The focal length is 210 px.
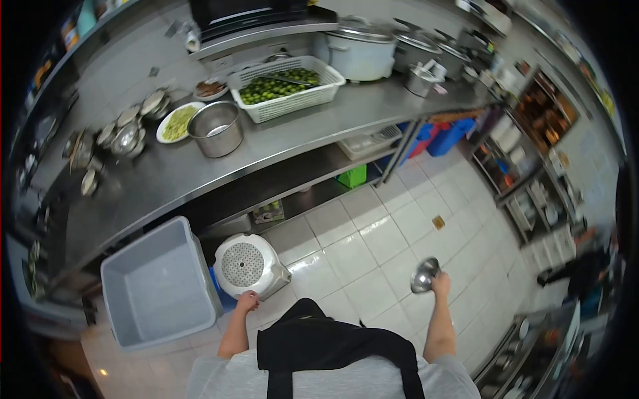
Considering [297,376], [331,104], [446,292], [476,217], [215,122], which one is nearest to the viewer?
[297,376]

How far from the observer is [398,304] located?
3.962 ft

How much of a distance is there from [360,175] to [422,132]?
1.705 feet

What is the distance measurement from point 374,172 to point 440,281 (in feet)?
3.341

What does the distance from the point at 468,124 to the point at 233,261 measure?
2.053 meters

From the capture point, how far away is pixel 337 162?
3.566 ft

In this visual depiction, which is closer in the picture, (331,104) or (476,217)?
(331,104)

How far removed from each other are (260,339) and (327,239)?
46.41 inches

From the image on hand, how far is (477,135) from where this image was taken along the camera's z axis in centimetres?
146.0

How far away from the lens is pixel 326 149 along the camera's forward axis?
1.103m

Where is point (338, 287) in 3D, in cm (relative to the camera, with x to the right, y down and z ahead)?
(11.6, 50.8, 123.3)

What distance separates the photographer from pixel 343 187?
139.0 centimetres

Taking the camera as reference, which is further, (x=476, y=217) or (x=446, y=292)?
(x=476, y=217)

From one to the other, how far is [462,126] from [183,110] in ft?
6.496

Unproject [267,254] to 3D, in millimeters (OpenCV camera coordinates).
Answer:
(-240, 214, 901)

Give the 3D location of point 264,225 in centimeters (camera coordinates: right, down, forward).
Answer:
(-34.6, 11.7, 125.9)

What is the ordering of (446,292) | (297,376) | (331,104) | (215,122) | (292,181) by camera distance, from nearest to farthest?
1. (297,376)
2. (446,292)
3. (215,122)
4. (331,104)
5. (292,181)

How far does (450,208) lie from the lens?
5.029ft

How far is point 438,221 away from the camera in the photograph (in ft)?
4.891

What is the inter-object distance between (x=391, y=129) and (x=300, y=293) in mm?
1161

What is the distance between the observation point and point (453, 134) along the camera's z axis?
1.447 m

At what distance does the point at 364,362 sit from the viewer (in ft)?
0.667

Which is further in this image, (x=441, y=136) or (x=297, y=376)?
(x=441, y=136)
